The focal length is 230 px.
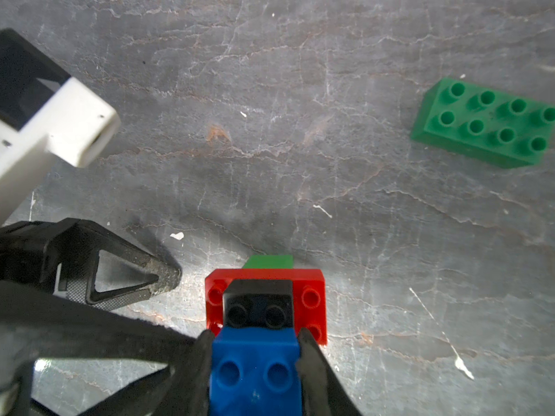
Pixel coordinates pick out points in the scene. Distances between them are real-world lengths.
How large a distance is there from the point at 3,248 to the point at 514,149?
274 mm

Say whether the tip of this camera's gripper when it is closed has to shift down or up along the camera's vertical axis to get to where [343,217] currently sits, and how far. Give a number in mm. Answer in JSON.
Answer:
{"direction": "up", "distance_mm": 44}

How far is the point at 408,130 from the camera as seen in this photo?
17.1 centimetres

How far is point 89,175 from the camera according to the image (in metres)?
0.188

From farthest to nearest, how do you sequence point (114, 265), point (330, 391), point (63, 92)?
point (114, 265) → point (63, 92) → point (330, 391)

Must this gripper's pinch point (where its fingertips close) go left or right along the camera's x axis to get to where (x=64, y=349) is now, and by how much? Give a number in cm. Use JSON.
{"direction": "left", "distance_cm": 5.5}

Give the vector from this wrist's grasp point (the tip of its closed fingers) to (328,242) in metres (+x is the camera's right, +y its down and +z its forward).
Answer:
(0.045, -0.027, 0.081)

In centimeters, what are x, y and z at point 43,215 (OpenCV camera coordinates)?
(-21.3, 0.6, 19.1)

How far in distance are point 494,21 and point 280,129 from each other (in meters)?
0.152

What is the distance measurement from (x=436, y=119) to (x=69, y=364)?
33.7cm

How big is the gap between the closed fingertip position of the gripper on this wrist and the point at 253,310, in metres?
0.011

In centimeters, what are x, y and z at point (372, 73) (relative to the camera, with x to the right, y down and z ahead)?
(6.6, -8.9, 17.2)

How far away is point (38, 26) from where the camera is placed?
7.45 inches

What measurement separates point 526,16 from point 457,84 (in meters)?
0.074

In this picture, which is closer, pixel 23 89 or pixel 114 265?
pixel 23 89

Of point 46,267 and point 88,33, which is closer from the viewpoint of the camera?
point 46,267

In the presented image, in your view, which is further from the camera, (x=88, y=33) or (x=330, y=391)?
(x=88, y=33)

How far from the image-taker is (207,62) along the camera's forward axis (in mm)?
180

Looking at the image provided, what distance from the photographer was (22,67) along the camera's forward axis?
8.3cm

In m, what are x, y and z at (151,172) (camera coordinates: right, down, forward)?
(-0.105, -0.028, 0.184)

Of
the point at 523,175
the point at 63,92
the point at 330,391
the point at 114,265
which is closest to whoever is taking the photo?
the point at 330,391

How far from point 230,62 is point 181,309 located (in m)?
0.188

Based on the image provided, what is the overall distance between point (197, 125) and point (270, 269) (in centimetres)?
12.0

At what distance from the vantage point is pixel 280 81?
176 millimetres

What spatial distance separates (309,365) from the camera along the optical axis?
0.248 feet

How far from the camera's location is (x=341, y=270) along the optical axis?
17.6 centimetres

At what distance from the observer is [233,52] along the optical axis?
0.178 m
